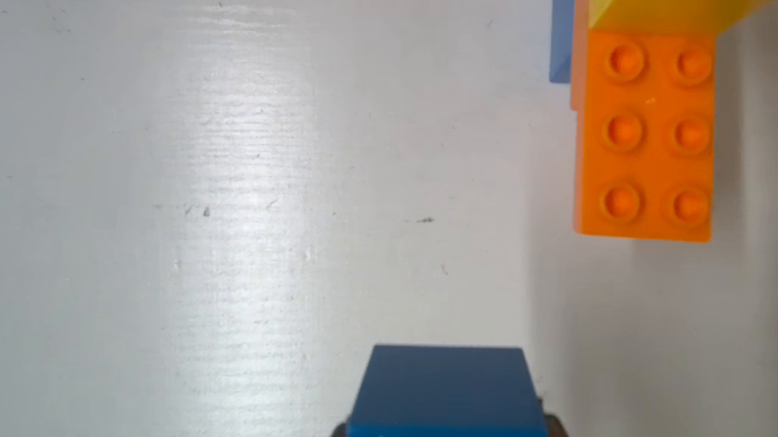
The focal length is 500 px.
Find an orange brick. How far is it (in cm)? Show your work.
Position in the image: (648, 92)
Edge pixels: (578, 134), (712, 137)
Span in the image = sqrt((712 - 578)^2 + (137 - 134)^2) = 134 px
True span: about 3.2 cm
Depth = focal length * true span / span in the image = 500 * 3.2 / 134 = 11.9 cm
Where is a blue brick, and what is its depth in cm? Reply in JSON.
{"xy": [446, 430], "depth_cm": 7.4}
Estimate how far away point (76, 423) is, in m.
0.19
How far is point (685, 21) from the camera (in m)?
0.11
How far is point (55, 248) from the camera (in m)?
0.19
